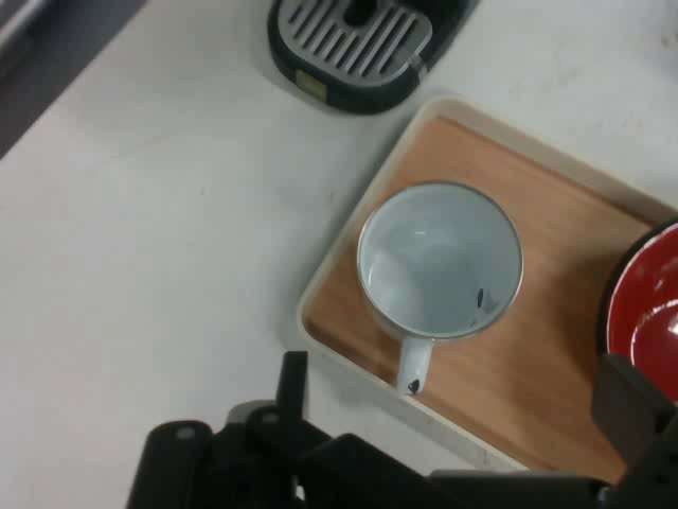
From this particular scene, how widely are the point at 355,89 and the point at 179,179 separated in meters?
0.13

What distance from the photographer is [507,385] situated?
0.40m

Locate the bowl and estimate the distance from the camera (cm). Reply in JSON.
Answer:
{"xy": [646, 306], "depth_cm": 39.8}

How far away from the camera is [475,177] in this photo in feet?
1.42

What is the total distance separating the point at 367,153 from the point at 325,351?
0.14 metres

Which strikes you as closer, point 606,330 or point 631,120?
point 606,330

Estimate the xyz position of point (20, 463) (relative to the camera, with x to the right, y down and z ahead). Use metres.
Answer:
(-0.196, 0.130, 0.398)

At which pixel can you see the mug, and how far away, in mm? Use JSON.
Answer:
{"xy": [439, 260], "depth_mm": 398}

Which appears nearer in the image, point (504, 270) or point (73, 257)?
point (504, 270)

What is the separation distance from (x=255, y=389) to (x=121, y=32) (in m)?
0.27

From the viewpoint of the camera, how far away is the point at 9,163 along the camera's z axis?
444mm

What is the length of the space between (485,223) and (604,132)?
137 mm

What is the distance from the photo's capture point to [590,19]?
1.521 ft

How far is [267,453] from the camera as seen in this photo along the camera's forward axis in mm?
121

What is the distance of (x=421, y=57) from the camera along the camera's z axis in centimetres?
43.2

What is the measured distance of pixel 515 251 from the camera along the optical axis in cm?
35.8

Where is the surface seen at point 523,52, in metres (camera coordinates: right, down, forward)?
(0.131, -0.143, 0.458)

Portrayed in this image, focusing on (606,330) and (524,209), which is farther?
(524,209)

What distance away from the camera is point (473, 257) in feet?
1.27
